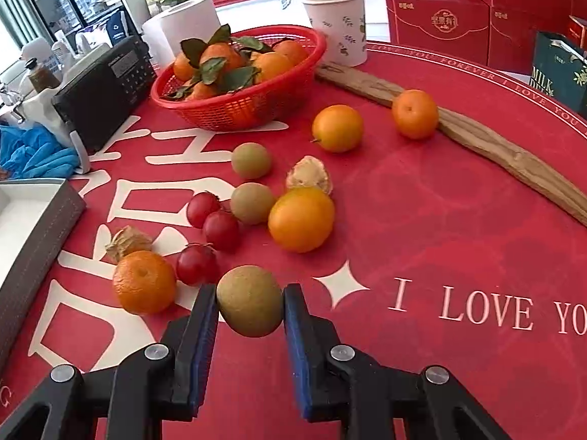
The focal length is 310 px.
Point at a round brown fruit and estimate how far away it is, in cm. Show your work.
Position in the image: (251, 160)
Edges: (231, 161), (271, 161)
Apparent size = 271 - 231 = 40 px
Actual size ≈ 2.7 cm
Depth = focal length × actual size / apparent size = 310 × 2.7 / 40 = 20.9 cm
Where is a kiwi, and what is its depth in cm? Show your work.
Position in the image: (248, 292)
Edges: (242, 266), (258, 336)
Apparent size = √((258 - 242)² + (336 - 266)²) = 72 px
Actual size ≈ 2.7 cm
Depth = focal length × actual size / apparent size = 310 × 2.7 / 72 = 11.6 cm
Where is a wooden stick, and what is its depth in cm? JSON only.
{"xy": [476, 137], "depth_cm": 17.3}
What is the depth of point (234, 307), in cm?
10.6
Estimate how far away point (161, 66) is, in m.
0.359
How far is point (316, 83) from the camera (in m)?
0.283
